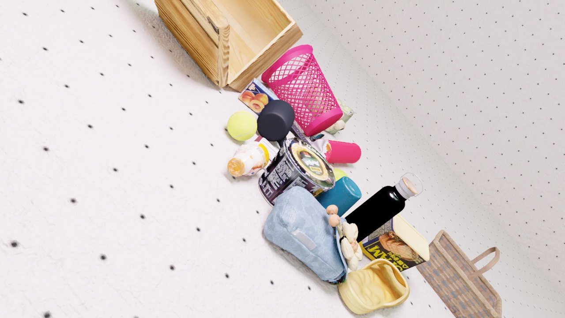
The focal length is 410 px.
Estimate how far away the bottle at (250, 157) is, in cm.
80.1
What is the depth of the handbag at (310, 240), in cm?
74.7
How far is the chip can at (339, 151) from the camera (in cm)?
120.7
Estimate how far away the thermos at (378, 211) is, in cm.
85.6
